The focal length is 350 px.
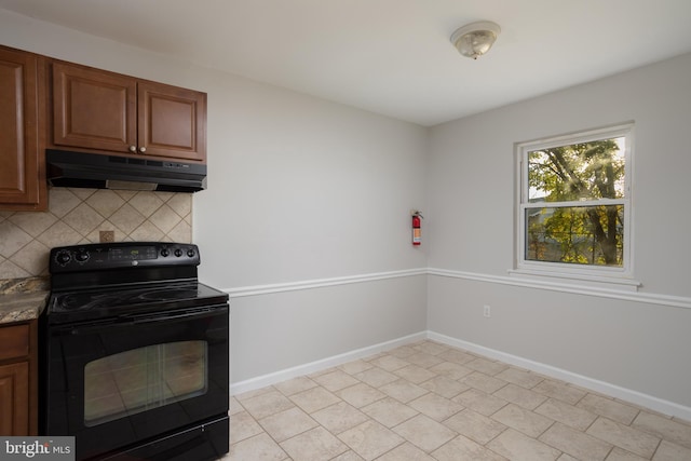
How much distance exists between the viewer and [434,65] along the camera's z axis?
8.41ft

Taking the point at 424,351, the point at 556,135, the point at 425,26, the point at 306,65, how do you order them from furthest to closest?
the point at 424,351 → the point at 556,135 → the point at 306,65 → the point at 425,26

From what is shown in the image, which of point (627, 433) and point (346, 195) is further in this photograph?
point (346, 195)

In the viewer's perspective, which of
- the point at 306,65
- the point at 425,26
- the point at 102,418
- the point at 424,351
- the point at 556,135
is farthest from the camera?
the point at 424,351

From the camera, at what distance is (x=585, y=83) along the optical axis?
2.86 m

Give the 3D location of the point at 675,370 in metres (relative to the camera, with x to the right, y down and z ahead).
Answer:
(2.29, 0.98, 2.45)

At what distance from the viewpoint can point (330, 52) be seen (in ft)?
7.81

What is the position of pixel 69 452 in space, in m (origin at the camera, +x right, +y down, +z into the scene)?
(-1.22, 0.98, 1.55)

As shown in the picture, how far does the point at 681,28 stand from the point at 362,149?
2.35 m

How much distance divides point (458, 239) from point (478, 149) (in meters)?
0.96

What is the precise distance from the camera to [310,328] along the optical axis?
3168 millimetres

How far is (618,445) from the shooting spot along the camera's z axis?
2115mm

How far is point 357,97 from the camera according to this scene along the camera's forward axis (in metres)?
3.20

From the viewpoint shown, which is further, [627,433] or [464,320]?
[464,320]

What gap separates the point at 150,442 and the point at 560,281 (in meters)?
3.18

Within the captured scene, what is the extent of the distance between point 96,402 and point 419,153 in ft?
11.8

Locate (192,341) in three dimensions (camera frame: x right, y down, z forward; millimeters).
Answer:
(-819, 596, 1889)

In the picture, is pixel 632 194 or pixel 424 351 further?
pixel 424 351

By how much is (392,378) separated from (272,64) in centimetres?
269

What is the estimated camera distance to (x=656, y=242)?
8.29ft

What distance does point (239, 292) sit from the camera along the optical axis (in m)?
2.72

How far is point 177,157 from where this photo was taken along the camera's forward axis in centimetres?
214

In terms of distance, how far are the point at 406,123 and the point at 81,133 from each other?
9.87ft
